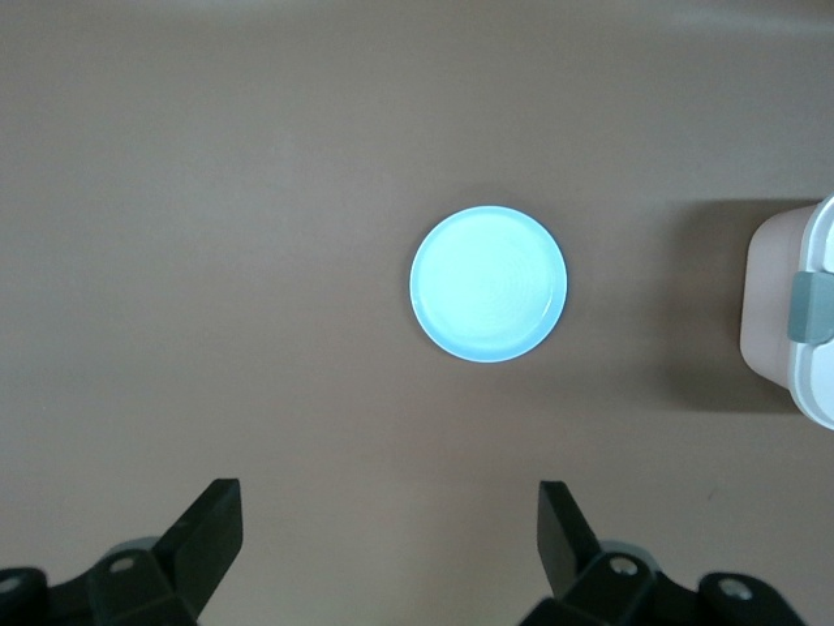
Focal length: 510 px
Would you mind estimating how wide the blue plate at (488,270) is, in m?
~0.19 m
